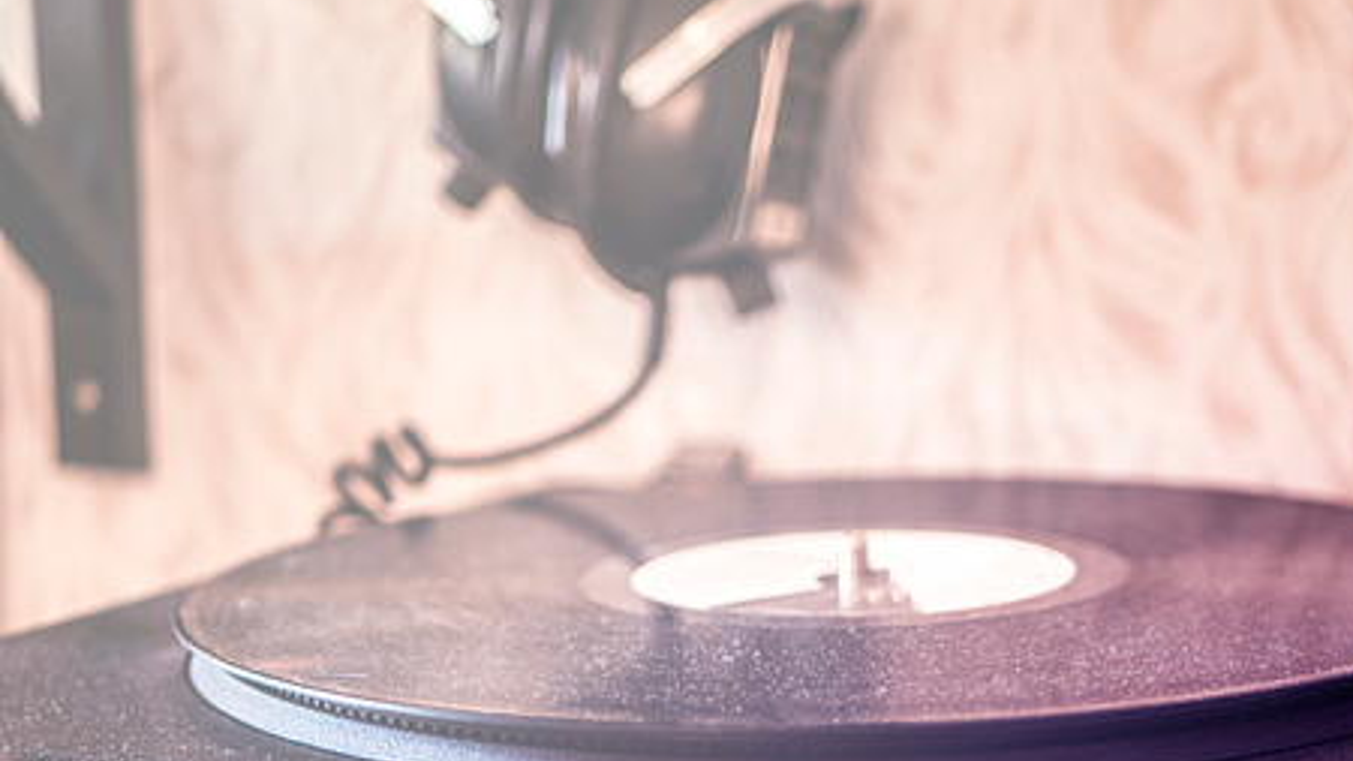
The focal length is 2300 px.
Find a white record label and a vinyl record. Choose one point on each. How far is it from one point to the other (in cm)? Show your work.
White record label: at (855, 573), depth ≈ 54.3 cm
Vinyl record: at (837, 636), depth ≈ 48.6 cm
Offset across the image ≈ 1.3 cm
Depth offset = 54.3 - 48.6 = 5.7 cm
Distance = √(offset across the image² + depth offset²) = √(1.3² + 5.7²) = 5.8 cm
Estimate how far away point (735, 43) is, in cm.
61.5
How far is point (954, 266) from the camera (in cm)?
71.1
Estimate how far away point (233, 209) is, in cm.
77.7
